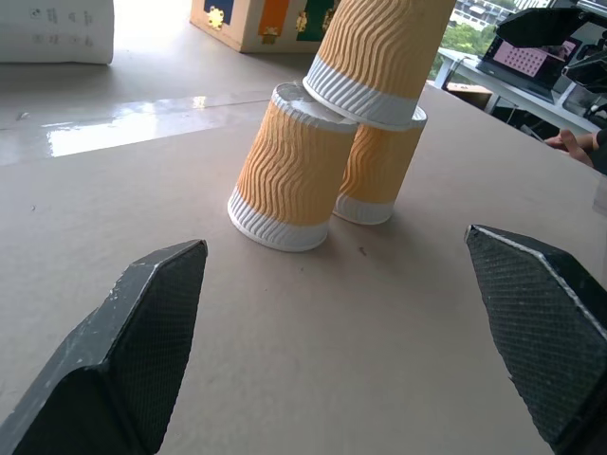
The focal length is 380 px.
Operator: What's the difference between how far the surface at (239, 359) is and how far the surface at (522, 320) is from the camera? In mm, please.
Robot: Just about 89 mm.
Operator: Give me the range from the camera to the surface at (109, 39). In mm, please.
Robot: It's about 345 mm away.
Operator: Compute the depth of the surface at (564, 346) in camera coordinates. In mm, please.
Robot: The depth is 65 mm.
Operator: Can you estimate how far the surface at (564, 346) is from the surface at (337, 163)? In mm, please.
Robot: 166 mm or so.
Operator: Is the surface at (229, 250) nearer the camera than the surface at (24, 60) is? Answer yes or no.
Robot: yes
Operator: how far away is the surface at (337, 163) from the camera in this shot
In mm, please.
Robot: I'd estimate 219 mm.
